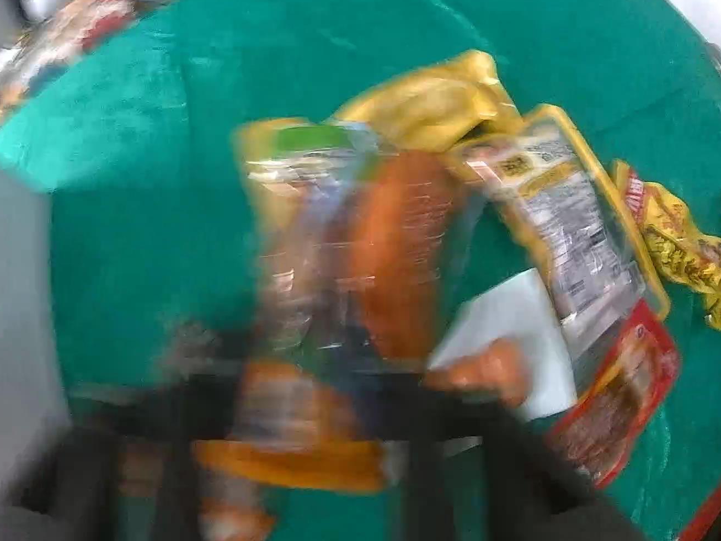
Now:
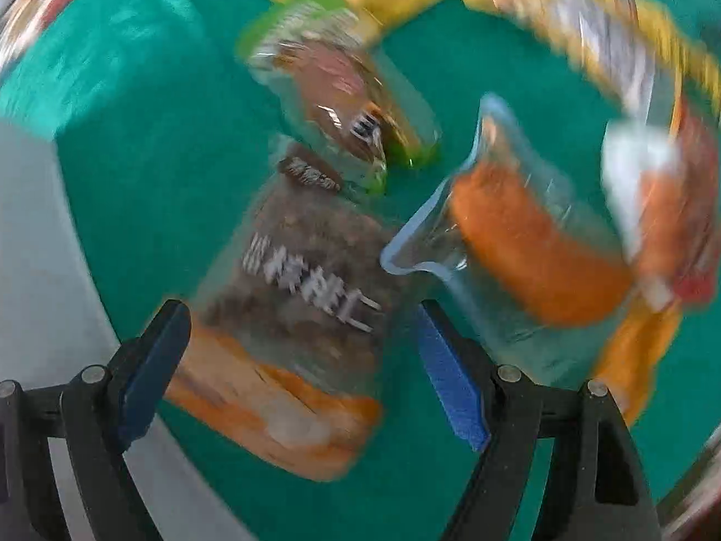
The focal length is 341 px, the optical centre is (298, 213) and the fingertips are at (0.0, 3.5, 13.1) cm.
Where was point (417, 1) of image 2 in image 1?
[401, 158]
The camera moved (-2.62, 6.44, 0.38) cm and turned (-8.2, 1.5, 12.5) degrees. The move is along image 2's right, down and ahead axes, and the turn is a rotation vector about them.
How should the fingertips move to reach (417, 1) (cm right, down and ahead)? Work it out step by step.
Same point in image 1: (401, 158)
Lens distortion: too large to triangulate
Depth by eye ~ 16.1 cm
Right of the camera ~ 6.9 cm
Down from the camera ~ -12.3 cm
Offset = (right, down, depth) - fingertips = (6.9, -12.3, 16.1) - (0.0, 3.5, 13.1) = (6.9, -15.8, 3.0) cm
Between the fingers? no
